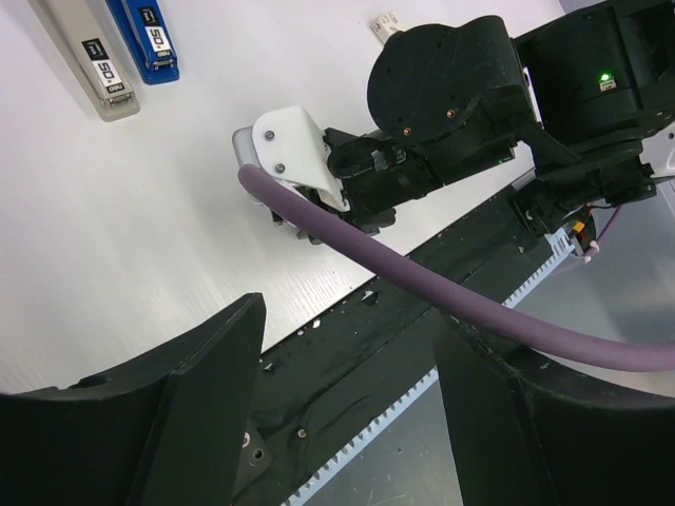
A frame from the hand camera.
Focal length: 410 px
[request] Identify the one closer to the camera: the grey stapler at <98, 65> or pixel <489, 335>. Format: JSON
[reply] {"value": "pixel <489, 335>"}
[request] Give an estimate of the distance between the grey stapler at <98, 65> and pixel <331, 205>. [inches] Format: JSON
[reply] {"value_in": 8.6}
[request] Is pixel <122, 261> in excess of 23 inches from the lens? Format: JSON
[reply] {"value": false}
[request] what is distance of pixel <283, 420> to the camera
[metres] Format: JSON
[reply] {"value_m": 0.363}
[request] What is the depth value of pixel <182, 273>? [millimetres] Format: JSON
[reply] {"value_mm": 351}
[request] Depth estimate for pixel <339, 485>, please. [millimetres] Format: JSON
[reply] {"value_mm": 375}
